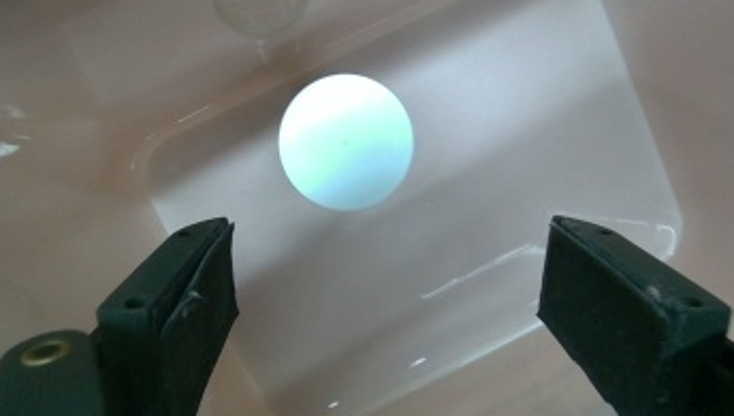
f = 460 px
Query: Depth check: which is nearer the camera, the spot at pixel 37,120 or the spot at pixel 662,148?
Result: the spot at pixel 37,120
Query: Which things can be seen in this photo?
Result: A bright whitish round object, a pale smooth basin or tray, and two dark gripper jaws are in view.
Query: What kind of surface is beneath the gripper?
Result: It is a smooth, shiny, pale surface with a recessed area that has rounded corners.
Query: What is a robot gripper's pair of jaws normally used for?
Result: They are normally used for grasping and holding objects.
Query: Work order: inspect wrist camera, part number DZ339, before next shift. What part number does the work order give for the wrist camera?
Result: The work order gives the part number DZ339.
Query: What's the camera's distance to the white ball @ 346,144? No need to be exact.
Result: approximately 5 in
